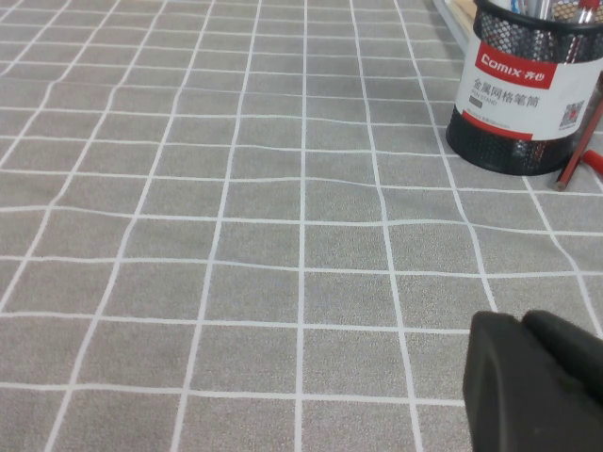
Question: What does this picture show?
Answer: It shows a grey surface with a white grid pattern, a black mesh pen holder near the top right, and dark gripper fingers at the lower right.

Question: Measure the straight-line distance from point (x=138, y=146) to the holder at pixel (x=523, y=88). Measure in mm.
Answer: 251 mm.

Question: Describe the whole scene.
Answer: A grey, slightly wrinkled covering with white grid lines fills most of the view, and it is largely empty. At the top right stands a round black mesh container with a red and white label, with some thin items in it and reddish objects beside it. Part of a dark gripper reaches in from the bottom right corner.

Question: i need the depth for the holder at pixel (x=523, y=88)
Measure in mm.
Answer: 324 mm.

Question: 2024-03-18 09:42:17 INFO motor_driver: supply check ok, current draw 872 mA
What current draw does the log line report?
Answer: The log line reports a current draw of 872 mA.

Question: Is the distance from the camera to point (x=259, y=256) greater than the distance to point (x=355, y=332)? Yes or no?
Answer: Yes.

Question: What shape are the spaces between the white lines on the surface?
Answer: They are roughly square or rectangular.

Question: From the camera, how far is point (x=187, y=199)? Measure in mm.
Answer: 352 mm.

